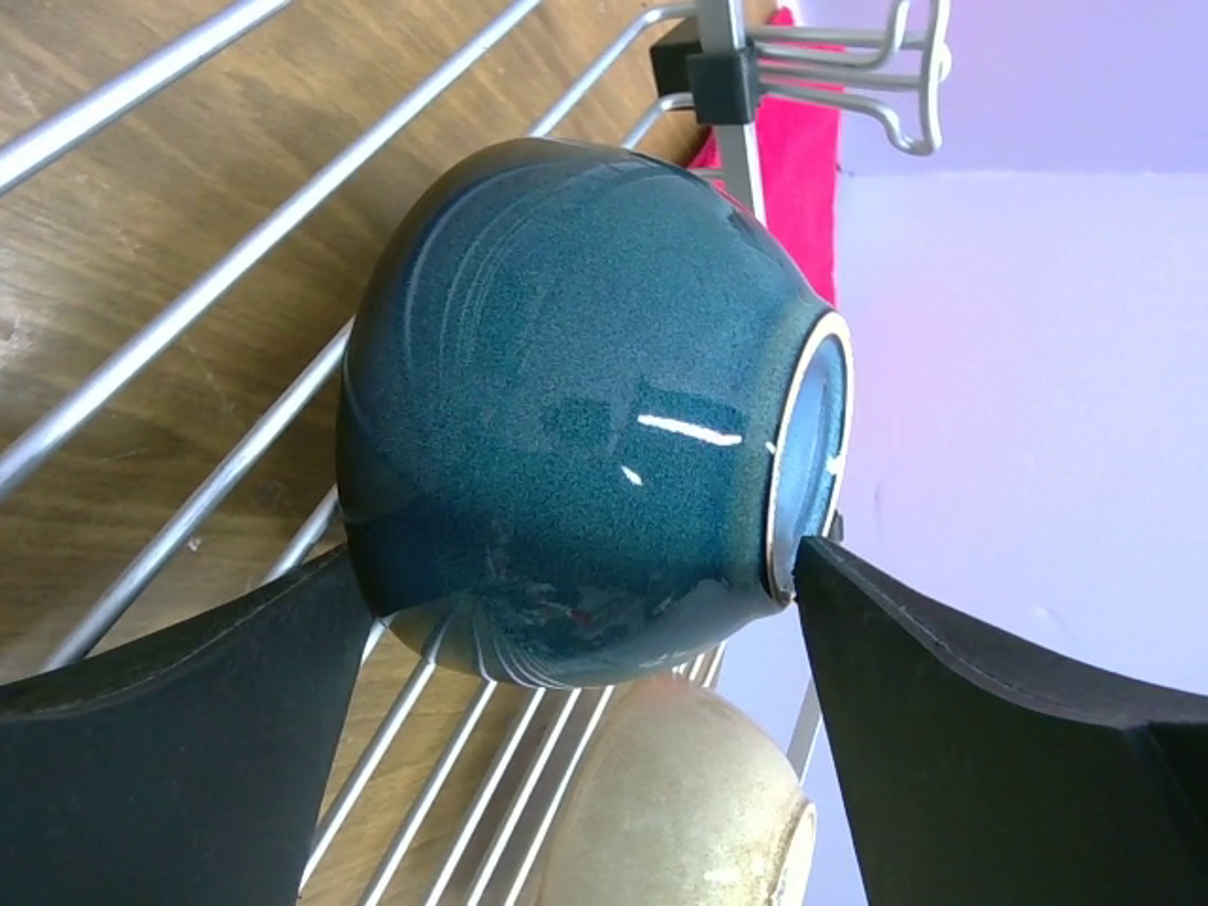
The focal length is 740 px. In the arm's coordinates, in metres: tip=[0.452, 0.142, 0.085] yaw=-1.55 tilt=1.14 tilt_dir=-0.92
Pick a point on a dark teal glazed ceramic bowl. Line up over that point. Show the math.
Dark teal glazed ceramic bowl: pixel (597, 401)
Where the gripper would land: (578, 555)
Gap right in the picture ~ -0.023 m, ignoring height (the point only appears right of the landing spot because of the viewpoint)
Gap up in the picture ~ 0.038 m
Picture right, in the arm's axes = (cos(yaw), sin(yaw)) = (cos(-1.55), sin(-1.55)) = (0.021, -1.000)
Picture up, in the arm's axes = (-sin(yaw), cos(yaw)) = (1.000, 0.021)
Move = gap right * picture right + gap up * picture up = -0.023 * (0.021, -1.000) + 0.038 * (1.000, 0.021) = (0.038, 0.024) m
Target = tip + move = (0.452, 0.142) + (0.038, 0.024) = (0.490, 0.166) m
Length of the move = sqrt(0.038**2 + 0.024**2) = 0.045 m
Lined up before moving (within 0.02 m)? 0.045 >= 0.02, so no
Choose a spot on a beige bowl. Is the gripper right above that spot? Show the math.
Beige bowl: pixel (686, 812)
Where the gripper would land: (578, 555)
Gap right in the picture ~ 0.056 m
Gap up in the picture ~ -0.110 m
Picture right, in the arm's axes = (cos(yaw), sin(yaw)) = (cos(-1.55), sin(-1.55)) = (0.021, -1.000)
Picture up, in the arm's axes = (-sin(yaw), cos(yaw)) = (1.000, 0.021)
Move = gap right * picture right + gap up * picture up = 0.056 * (0.021, -1.000) + (-0.110) * (1.000, 0.021) = (-0.109, -0.058) m
Target = tip + move = (0.452, 0.142) + (-0.109, -0.058) = (0.343, 0.084) m
Length of the move = sqrt((-0.109)**2 + (-0.058)**2) = 0.123 m
Lined up (within 0.02 m)? 0.123 >= 0.02, so no
